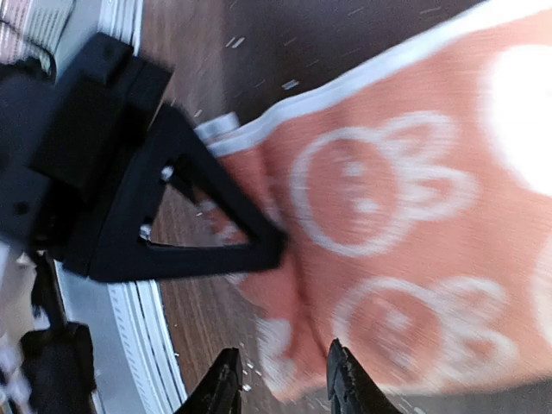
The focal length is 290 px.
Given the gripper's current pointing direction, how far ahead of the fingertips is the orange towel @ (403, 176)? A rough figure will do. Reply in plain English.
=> The axial distance from the jaws to the orange towel @ (403, 176) is 0.03 m.
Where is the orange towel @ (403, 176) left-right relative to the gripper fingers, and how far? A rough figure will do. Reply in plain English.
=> Seen from the wrist camera, the orange towel @ (403, 176) is offset from the fingertips by 0.04 m to the right.
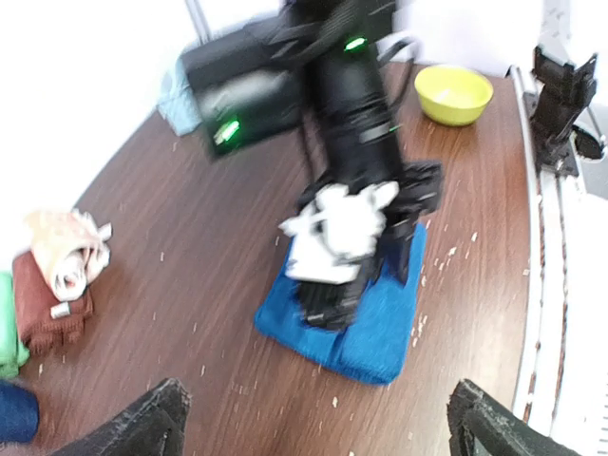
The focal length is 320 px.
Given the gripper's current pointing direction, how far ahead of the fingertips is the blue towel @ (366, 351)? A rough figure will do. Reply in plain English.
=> The axial distance from the jaws to the blue towel @ (366, 351) is 0.11 m.
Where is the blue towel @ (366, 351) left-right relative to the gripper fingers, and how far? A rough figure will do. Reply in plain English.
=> Seen from the wrist camera, the blue towel @ (366, 351) is offset from the fingertips by 0.04 m to the right.
